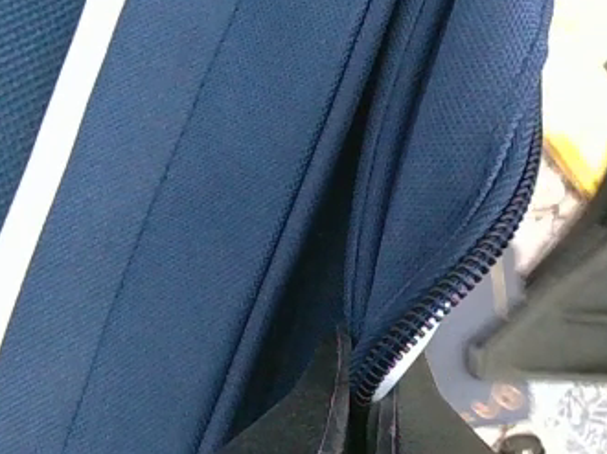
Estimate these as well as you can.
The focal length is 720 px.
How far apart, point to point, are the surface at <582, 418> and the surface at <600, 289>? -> 20.7 centimetres
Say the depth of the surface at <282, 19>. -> 16.5 centimetres
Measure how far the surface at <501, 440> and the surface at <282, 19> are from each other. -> 31.9 centimetres
